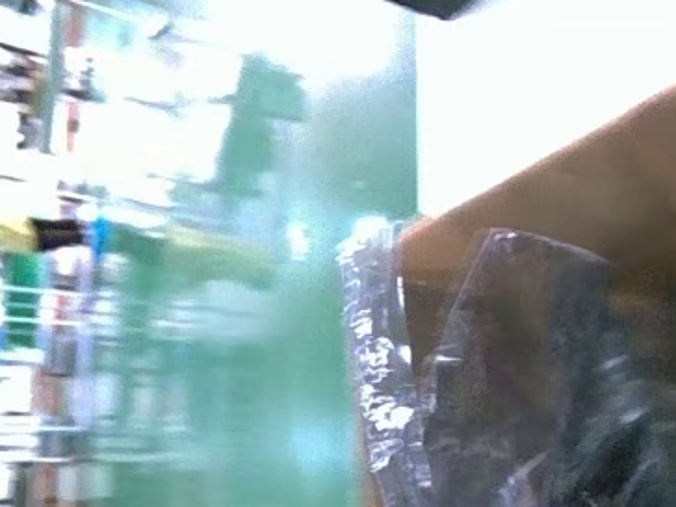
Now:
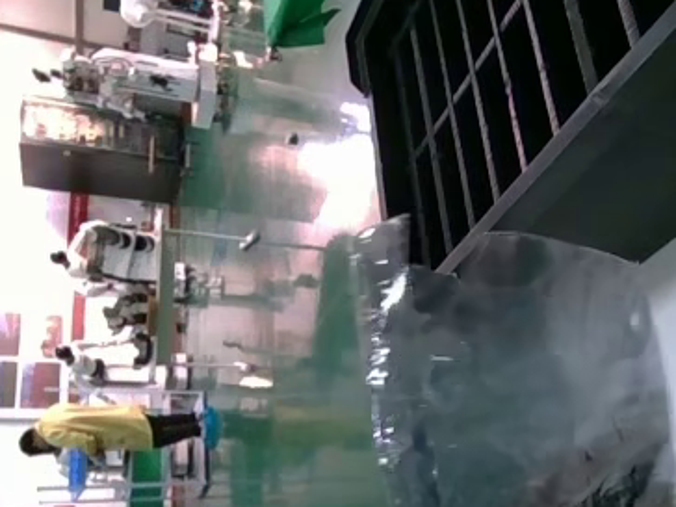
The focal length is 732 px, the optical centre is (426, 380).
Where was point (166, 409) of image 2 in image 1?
[53, 214]
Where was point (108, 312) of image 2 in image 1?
out of view
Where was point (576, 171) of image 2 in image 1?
out of view
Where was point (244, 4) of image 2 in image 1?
out of view
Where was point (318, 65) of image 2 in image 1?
out of view
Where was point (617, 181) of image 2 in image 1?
out of view
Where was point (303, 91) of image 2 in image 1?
out of view
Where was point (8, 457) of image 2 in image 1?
out of view
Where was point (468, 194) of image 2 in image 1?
out of view
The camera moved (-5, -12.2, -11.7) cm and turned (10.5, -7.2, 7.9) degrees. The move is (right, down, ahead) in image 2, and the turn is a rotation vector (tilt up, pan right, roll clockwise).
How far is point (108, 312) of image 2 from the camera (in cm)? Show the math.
In image 1: out of view, so can't triangulate
Estimated depth ~ 469.2 cm
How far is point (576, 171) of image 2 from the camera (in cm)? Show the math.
In image 1: out of view, so can't triangulate
Estimated depth ~ 44.0 cm
